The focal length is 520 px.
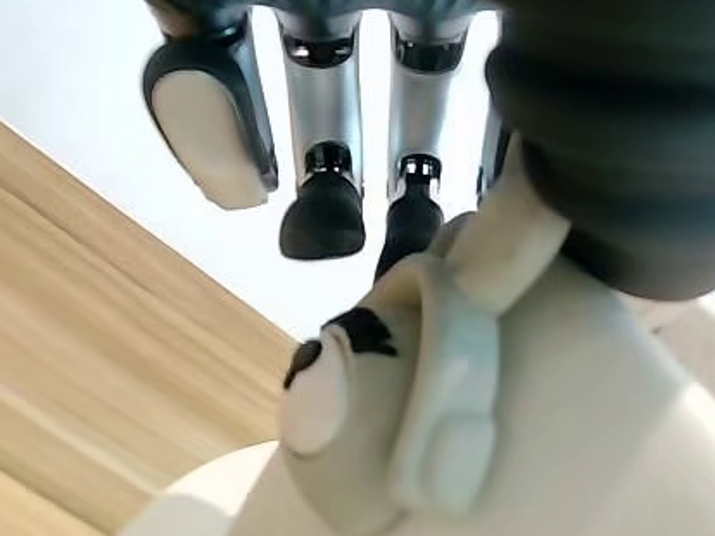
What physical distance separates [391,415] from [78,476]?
0.352ft

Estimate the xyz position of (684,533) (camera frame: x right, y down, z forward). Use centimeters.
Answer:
(3.4, 2.8, 5.3)

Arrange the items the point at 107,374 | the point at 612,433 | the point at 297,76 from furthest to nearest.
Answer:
1. the point at 107,374
2. the point at 297,76
3. the point at 612,433

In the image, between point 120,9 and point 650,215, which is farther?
point 120,9

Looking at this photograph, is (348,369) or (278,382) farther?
(278,382)

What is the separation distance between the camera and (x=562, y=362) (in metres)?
0.063

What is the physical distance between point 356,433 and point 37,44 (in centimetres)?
14.6

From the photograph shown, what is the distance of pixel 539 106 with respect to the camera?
59 millimetres

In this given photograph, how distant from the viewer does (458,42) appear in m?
0.105

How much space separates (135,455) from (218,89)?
3.97 inches

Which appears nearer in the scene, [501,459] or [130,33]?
[501,459]

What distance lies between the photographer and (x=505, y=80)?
0.063 m

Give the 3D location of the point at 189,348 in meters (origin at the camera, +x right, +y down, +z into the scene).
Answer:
(-0.047, 0.022, 0.148)

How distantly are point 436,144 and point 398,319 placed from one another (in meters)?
0.071

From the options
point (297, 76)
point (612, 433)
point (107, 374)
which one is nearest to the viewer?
point (612, 433)

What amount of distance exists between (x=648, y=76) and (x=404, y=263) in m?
0.041

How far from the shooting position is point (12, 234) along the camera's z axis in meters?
0.138

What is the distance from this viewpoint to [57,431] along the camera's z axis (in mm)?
136

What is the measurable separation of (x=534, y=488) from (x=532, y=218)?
0.033 metres

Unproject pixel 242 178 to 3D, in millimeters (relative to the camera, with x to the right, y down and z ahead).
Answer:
(-24, -19, 110)

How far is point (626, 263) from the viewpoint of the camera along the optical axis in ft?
0.216

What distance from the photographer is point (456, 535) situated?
0.064 metres

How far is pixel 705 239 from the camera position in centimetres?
6.1
